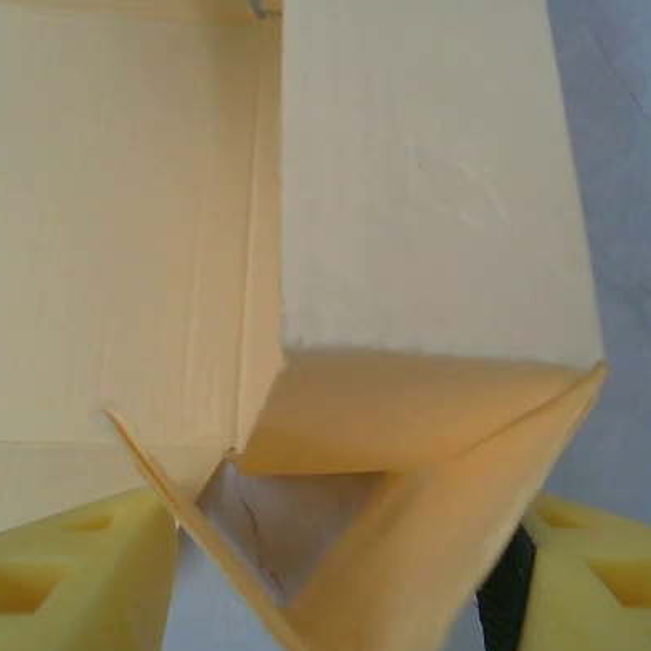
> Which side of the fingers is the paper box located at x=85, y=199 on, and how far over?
7 cm left
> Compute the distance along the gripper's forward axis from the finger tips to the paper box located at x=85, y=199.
around 11 cm
